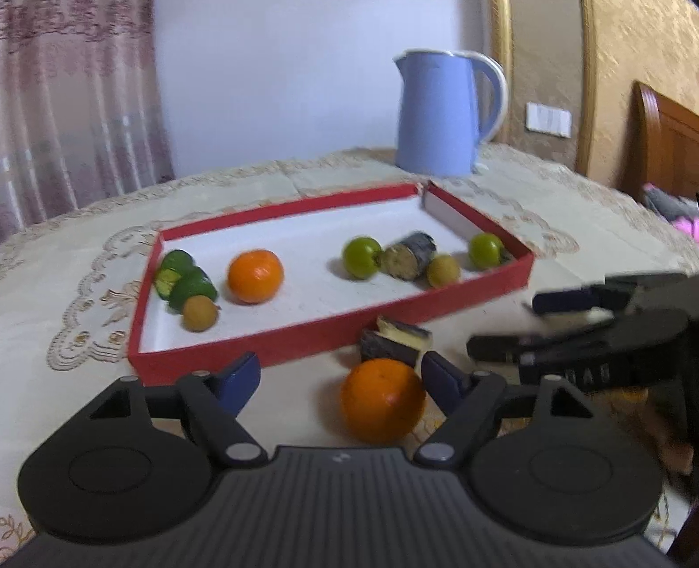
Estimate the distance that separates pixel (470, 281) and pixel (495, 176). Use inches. 17.0 inches
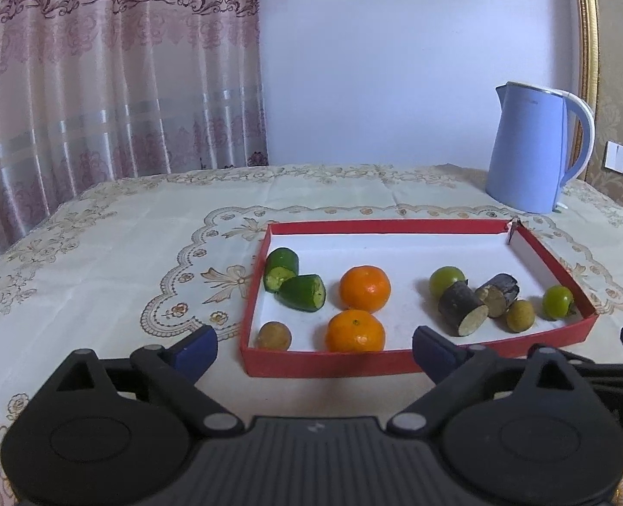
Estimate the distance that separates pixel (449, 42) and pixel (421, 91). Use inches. 8.7 inches
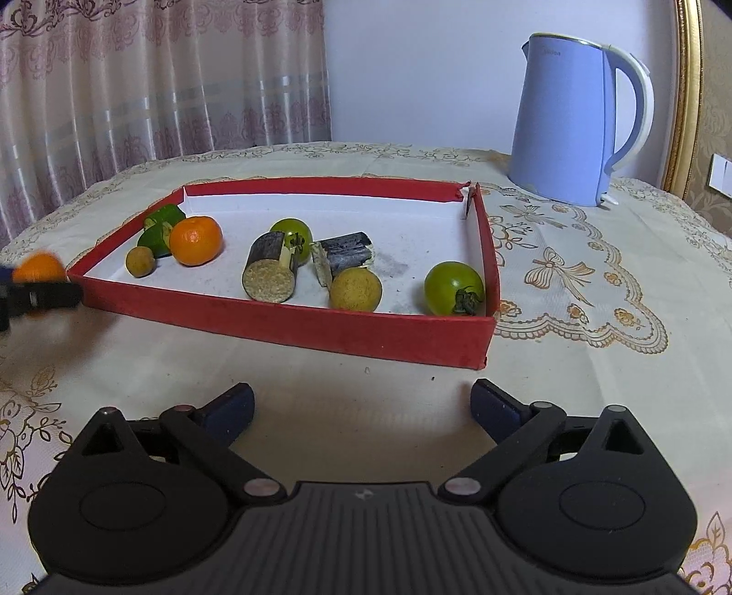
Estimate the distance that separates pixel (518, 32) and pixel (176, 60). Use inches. 41.0 inches
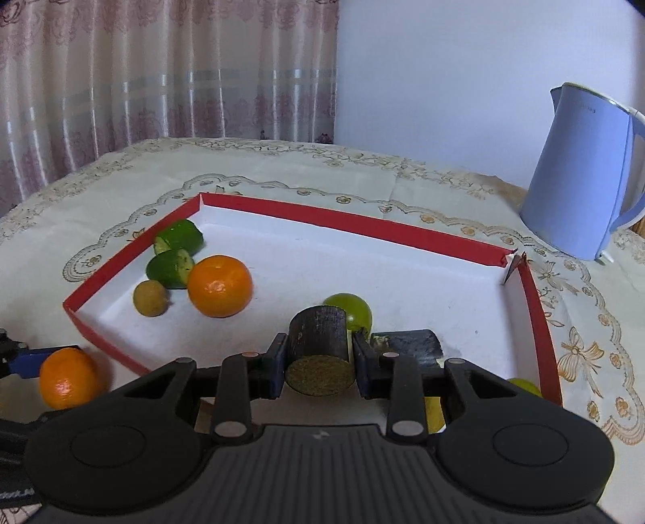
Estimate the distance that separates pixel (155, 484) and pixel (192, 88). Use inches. 43.0 inches
